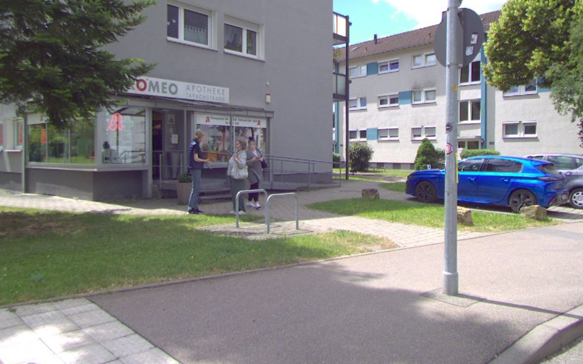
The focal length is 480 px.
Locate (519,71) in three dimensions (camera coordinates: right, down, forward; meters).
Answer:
(11.71, -5.48, 24.97)

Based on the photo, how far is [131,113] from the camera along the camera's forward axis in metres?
14.8

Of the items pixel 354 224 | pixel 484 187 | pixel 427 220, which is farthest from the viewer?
pixel 484 187

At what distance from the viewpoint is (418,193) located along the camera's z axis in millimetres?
14542

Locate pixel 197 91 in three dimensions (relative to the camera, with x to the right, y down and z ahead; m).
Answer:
(-2.97, -2.73, 14.89)

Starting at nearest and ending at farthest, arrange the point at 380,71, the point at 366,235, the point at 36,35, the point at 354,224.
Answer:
the point at 36,35
the point at 366,235
the point at 354,224
the point at 380,71

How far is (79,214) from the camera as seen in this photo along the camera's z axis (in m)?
9.87

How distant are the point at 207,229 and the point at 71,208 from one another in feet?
14.5

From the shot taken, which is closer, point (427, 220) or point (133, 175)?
point (427, 220)

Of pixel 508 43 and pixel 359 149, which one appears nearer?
pixel 508 43

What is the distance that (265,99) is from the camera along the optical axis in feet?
59.0

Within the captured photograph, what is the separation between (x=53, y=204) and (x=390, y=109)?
101ft

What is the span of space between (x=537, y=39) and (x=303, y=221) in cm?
2069

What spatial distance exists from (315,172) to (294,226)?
10.7 metres

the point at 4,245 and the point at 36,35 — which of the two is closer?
the point at 4,245

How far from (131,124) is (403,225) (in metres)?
8.20

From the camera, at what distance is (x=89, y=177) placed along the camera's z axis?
13060mm

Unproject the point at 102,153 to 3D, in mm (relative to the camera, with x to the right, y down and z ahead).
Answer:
(-5144, -760, 12917)

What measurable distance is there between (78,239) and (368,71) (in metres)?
35.7

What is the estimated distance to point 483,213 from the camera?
11564 mm

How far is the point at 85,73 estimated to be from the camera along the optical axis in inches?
316

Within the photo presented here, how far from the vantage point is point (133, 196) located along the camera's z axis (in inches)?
542

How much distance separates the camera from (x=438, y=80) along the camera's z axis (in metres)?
35.1
